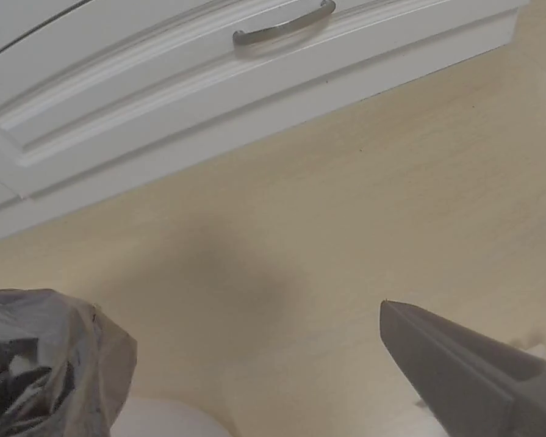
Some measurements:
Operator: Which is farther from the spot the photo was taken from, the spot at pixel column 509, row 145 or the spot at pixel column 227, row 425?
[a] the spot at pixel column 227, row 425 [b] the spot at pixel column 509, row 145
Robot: b
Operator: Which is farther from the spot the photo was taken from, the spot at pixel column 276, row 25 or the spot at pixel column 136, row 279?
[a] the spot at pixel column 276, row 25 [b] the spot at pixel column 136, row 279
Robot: b
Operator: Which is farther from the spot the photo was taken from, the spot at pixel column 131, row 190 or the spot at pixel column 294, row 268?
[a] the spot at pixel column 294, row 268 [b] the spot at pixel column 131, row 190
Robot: b
